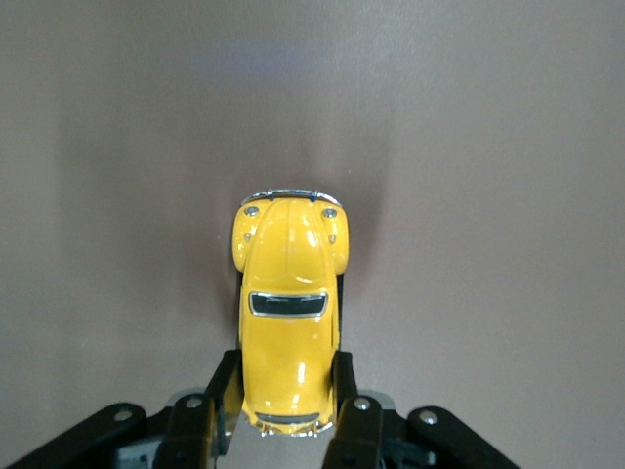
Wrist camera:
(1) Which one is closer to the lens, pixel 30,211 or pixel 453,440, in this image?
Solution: Of pixel 30,211 and pixel 453,440, the one in front from the camera's view is pixel 453,440.
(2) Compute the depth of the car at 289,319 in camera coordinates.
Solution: The estimated depth of the car at 289,319 from the camera is 142 mm.
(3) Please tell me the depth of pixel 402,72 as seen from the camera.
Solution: The camera is separated from pixel 402,72 by 155 mm.
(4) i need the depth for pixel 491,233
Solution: The z-distance from the camera to pixel 491,233 is 170 mm.
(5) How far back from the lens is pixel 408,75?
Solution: The camera sees pixel 408,75 at a depth of 155 mm.
